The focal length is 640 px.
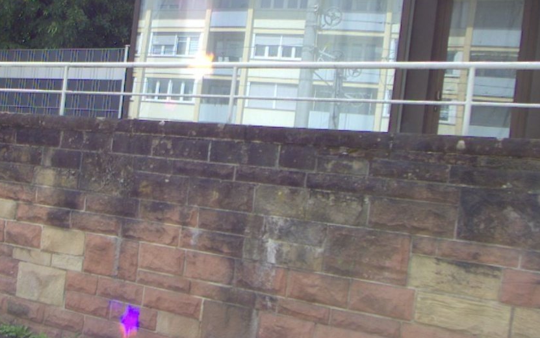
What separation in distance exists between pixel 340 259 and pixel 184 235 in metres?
1.14

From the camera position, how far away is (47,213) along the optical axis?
200 inches

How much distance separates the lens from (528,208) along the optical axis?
3.95 m

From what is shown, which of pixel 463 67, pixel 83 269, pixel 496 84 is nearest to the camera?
pixel 463 67

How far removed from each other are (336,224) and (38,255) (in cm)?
251

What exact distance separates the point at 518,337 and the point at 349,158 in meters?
1.37

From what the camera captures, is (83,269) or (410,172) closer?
(410,172)

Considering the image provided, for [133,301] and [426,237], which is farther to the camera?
[133,301]

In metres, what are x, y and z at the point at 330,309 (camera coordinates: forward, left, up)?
(4.28, -0.38, -0.87)

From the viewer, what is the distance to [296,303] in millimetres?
4342

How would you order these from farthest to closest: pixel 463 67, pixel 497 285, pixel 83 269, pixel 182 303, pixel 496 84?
pixel 496 84 → pixel 83 269 → pixel 182 303 → pixel 463 67 → pixel 497 285

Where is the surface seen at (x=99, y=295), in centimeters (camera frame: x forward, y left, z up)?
(487, 134, -96)

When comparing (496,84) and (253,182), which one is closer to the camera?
(253,182)

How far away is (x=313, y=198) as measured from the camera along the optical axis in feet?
14.3

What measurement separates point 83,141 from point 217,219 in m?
1.33

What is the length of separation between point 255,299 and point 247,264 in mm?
237

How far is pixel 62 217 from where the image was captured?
5.02m

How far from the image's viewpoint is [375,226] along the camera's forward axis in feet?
13.9

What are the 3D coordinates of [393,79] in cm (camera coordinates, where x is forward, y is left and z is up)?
(749, -129, 92)

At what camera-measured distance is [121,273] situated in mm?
4810

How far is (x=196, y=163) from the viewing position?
467 cm

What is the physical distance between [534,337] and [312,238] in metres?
1.34

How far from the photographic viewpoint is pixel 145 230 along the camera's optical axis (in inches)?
187
